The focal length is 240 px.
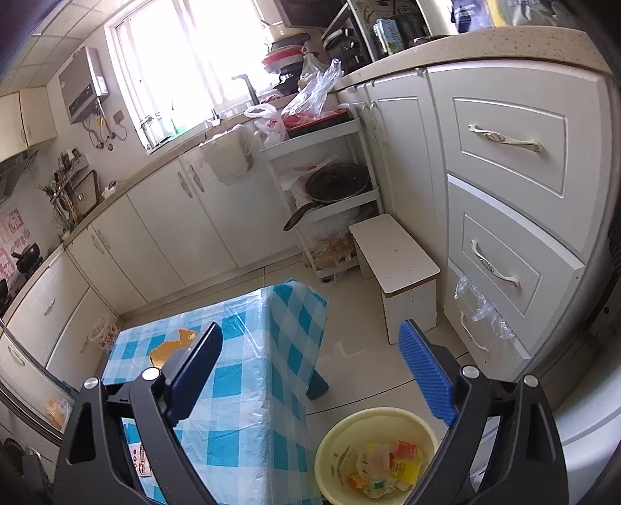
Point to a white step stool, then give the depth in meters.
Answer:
(395,267), 0.628 meters

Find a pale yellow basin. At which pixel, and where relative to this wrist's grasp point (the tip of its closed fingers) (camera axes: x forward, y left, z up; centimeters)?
[330, 446], offset (21.5, -3.5, -31.1)

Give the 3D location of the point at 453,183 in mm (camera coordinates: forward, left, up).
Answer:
(392, -280, 150)

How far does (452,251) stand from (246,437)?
0.545 metres

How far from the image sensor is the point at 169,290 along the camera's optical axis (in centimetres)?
126.6

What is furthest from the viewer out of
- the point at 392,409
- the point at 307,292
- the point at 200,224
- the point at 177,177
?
the point at 200,224

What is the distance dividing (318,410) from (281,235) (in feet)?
2.692

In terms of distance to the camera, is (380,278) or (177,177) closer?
(380,278)

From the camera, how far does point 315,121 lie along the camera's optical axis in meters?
0.680

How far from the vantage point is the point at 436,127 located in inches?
14.27

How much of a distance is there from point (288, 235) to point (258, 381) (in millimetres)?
932

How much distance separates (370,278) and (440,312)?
34.8cm

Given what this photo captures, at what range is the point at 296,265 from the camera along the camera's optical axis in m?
1.212

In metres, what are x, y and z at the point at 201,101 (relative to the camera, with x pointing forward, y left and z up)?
(1.199, 0.728, 1.051)

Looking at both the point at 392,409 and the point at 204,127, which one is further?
the point at 204,127

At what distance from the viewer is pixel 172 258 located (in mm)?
1149

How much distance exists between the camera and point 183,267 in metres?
1.192

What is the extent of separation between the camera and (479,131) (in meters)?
0.241

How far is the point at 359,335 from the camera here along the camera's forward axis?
0.791 m
